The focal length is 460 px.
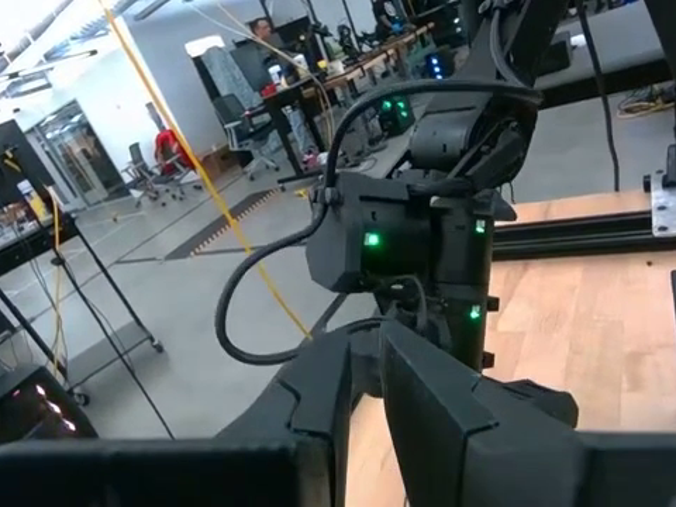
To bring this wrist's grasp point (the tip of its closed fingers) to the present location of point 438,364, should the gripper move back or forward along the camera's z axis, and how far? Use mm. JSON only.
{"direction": "back", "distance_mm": 30}

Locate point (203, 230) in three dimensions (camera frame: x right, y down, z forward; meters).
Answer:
(-1.369, -0.236, 4.565)

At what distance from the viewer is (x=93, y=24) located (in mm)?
4994

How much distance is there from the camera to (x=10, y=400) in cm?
187.9

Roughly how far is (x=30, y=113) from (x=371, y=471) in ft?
19.125

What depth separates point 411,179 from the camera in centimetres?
32.8

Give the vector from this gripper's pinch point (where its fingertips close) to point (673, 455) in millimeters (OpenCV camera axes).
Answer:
(21, -5, -75)

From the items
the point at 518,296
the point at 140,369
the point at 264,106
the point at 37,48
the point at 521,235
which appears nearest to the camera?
the point at 518,296

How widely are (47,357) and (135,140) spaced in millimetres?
3689

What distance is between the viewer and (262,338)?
239.1 centimetres

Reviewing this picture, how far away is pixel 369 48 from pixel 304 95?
1.252 metres

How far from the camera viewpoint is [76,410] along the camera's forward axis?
7.001ft

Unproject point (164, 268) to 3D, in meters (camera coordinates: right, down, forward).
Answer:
(-1.568, 0.133, 4.021)

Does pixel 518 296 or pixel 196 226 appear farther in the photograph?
pixel 196 226

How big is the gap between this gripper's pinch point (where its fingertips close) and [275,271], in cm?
302.3

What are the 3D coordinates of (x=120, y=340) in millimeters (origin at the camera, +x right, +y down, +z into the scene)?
(-1355, 538, 2754)

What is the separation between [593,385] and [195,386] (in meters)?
2.114

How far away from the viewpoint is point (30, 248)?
7.494 feet

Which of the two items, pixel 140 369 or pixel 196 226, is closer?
pixel 140 369

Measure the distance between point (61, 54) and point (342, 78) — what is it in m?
3.186

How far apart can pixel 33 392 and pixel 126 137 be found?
420.5cm

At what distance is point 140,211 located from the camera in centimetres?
580.0

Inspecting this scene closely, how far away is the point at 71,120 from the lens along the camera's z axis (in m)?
5.044

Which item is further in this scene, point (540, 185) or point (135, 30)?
point (135, 30)

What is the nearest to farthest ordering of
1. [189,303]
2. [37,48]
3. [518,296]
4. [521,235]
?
1. [518,296]
2. [521,235]
3. [189,303]
4. [37,48]

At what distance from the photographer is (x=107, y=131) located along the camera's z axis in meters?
5.304

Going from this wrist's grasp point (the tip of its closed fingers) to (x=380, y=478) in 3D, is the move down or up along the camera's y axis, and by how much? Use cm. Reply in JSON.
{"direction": "down", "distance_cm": 19.1}
